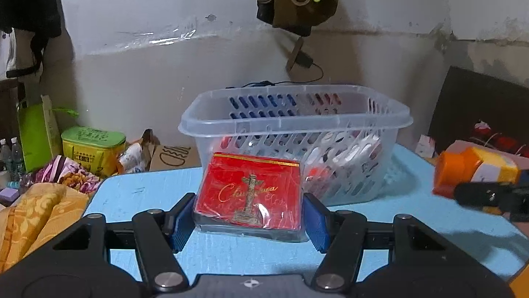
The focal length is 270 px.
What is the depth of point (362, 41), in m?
1.051
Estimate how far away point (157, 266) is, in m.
0.066
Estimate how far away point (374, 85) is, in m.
1.119
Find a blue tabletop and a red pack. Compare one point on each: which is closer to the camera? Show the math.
Blue tabletop: pixel (146, 191), depth ~ 39.6 cm
Red pack: pixel (251, 193), depth ~ 13.5 cm
Comparison: 13.5 < 39.6
Answer: red pack
